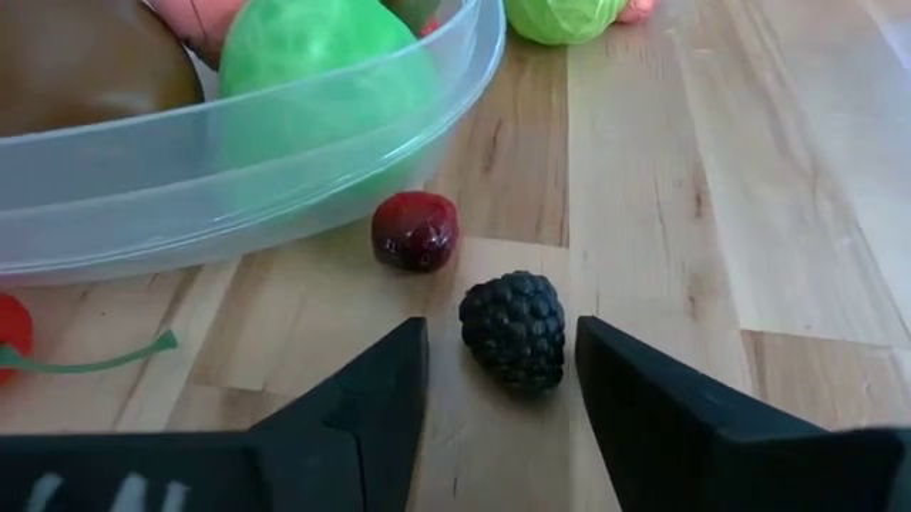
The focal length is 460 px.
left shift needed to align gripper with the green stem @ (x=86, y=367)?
Yes.

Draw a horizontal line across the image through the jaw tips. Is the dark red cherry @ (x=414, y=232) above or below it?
Above.

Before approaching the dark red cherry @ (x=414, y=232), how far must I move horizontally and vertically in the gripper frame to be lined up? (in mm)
Left by 22 mm / up by 22 mm.

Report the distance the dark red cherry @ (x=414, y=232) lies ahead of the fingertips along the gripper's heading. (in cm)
1.1 cm.

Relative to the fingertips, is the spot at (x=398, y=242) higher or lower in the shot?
Higher.

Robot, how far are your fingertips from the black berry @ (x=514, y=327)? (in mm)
11 mm.

